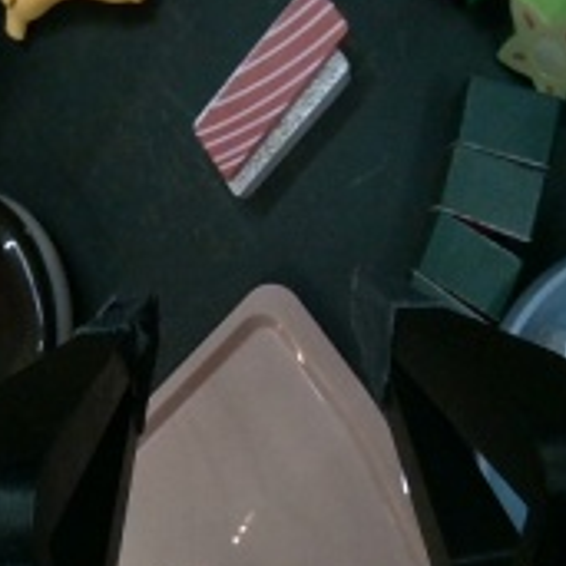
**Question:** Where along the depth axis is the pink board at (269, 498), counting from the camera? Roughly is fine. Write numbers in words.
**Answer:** Twenty-eight centimetres

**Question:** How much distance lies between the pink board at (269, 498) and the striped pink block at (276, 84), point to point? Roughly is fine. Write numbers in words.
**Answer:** Sixteen centimetres

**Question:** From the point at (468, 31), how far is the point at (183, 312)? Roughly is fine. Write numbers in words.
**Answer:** Eighteen centimetres

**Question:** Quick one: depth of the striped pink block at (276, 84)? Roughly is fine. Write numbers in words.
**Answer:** Twenty-four centimetres

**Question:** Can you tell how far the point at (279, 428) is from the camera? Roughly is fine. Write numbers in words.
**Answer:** Twenty-eight centimetres

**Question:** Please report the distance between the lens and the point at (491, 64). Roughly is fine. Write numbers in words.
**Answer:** Twenty-five centimetres

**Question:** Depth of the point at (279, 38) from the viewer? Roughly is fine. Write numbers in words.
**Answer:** Twenty-four centimetres

